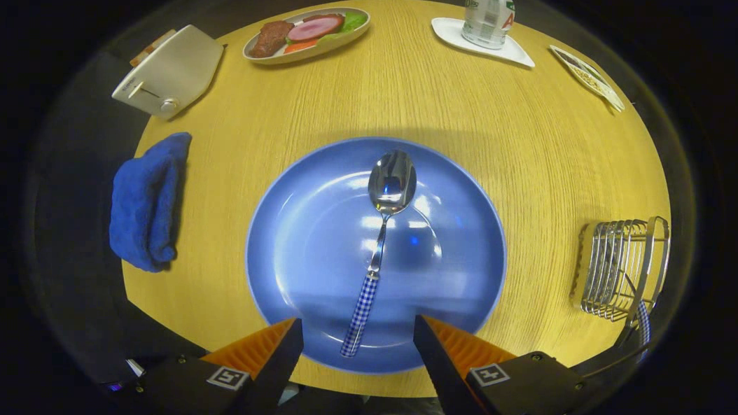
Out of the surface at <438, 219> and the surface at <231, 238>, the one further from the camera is the surface at <231, 238>.
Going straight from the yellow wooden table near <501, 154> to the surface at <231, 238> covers 28.6 centimeters.
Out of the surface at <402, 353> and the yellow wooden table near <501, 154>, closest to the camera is the surface at <402, 353>.
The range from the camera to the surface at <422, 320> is 13.4 centimeters.
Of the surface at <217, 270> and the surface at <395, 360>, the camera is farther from the surface at <217, 270>.
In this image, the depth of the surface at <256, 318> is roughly 19.1 centimeters.
